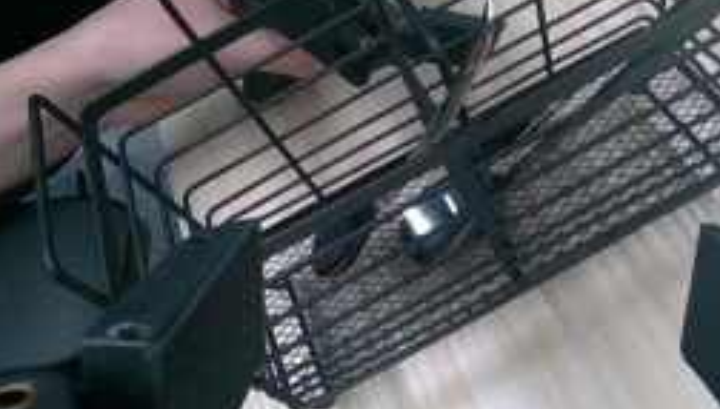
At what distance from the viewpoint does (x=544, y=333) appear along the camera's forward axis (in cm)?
24.4

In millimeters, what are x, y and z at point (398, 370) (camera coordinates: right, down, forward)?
(17, 70, 259)

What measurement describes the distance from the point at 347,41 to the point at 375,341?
4.72 inches

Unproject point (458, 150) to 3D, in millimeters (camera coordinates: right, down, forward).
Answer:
(24, -13, 146)

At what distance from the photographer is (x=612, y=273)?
24.5cm

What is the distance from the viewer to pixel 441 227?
0.236 meters

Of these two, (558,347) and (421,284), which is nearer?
(558,347)

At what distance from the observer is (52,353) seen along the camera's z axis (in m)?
0.281

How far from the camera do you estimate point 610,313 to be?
0.782 feet

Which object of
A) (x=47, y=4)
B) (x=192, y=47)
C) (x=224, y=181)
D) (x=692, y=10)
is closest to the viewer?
(x=692, y=10)

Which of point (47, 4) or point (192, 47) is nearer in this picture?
point (192, 47)

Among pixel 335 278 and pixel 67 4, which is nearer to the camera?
pixel 335 278

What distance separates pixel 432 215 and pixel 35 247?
19.7 cm

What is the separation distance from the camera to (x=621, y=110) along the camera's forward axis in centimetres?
27.7

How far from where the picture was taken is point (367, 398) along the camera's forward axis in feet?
0.849

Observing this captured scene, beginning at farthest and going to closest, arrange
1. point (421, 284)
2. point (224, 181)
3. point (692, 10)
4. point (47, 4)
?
point (47, 4), point (224, 181), point (421, 284), point (692, 10)

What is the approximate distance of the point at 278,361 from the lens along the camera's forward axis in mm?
252

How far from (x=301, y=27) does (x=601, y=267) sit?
0.162 m

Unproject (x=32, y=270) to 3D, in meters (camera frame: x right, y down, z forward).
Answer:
(-0.153, 0.031, 0.306)

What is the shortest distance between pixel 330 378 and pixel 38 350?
0.136 meters

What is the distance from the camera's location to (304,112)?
0.346 meters

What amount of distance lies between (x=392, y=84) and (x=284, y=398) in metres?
0.176
